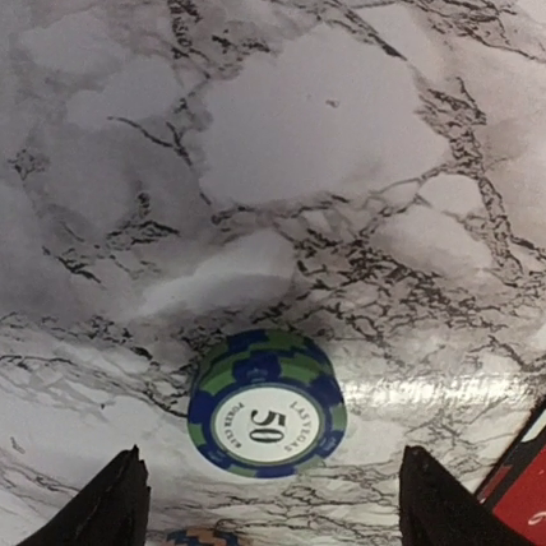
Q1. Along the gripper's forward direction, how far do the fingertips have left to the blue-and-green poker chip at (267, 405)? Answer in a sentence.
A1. Along where the gripper points, the separation between its tips and the blue-and-green poker chip at (267, 405) is 11 millimetres.

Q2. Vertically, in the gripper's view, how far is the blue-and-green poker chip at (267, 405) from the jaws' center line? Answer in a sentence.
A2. In the gripper frame, the vertical correction needed to align with the blue-and-green poker chip at (267, 405) is 13 millimetres up.

